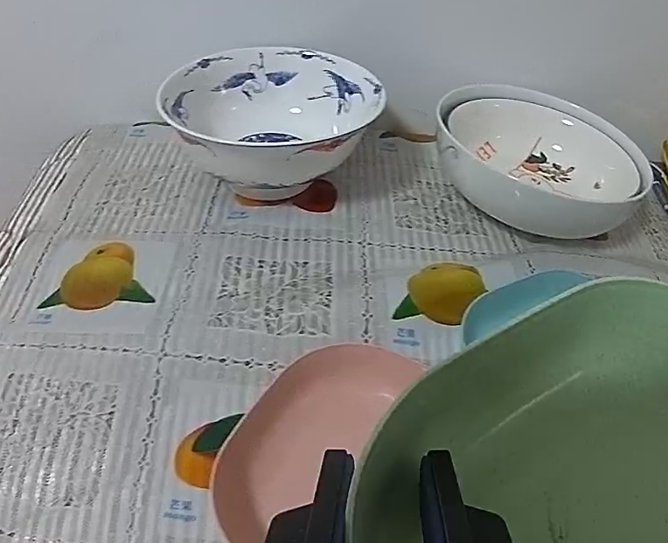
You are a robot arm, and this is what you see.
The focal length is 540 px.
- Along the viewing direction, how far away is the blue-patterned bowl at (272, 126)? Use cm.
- 48.8 cm
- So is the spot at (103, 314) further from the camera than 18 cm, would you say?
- Yes
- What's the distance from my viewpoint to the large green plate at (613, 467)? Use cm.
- 13.0 cm
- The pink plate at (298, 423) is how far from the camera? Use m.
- 0.280 m
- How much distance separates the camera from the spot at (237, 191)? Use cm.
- 44.8 cm
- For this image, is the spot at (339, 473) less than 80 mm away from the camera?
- No
